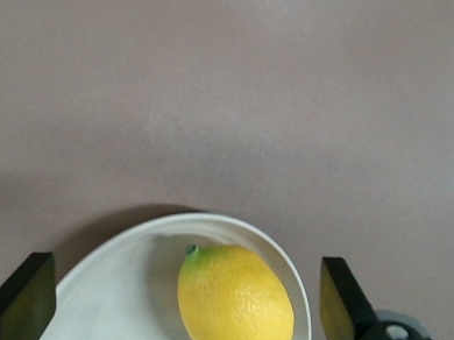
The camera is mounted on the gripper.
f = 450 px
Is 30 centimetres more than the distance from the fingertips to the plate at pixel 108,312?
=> Yes
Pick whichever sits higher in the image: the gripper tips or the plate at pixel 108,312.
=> The gripper tips
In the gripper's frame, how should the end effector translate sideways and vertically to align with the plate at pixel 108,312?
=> 5.4 centimetres left / 6.9 centimetres down
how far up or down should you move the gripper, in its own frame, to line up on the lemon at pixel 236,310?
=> 5.3 centimetres down
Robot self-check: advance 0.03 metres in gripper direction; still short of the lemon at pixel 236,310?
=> Yes
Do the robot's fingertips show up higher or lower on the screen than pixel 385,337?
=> Higher
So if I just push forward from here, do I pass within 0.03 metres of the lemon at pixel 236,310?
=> No
